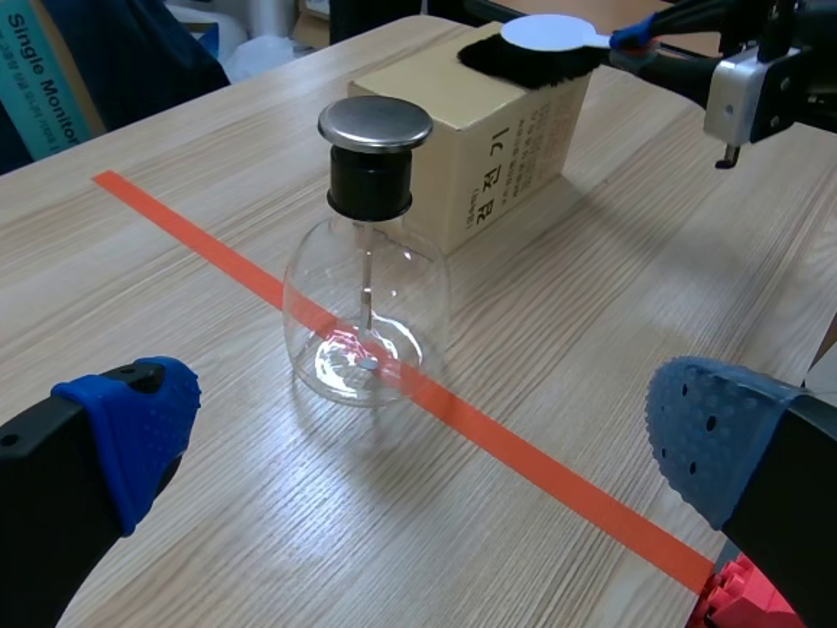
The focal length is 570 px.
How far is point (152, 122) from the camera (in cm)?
55.1
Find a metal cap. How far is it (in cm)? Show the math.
Location: (360, 123)
Edges: (318, 121), (431, 128)
Span in the image = √((431 - 318)² + (128 - 121)²) = 113 px
Physical span ≈ 4.7 cm
Distance = focal length · physical span / span in the image = 570 · 4.7 / 113 = 23.7 cm
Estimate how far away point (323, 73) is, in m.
0.63
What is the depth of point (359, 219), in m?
0.26
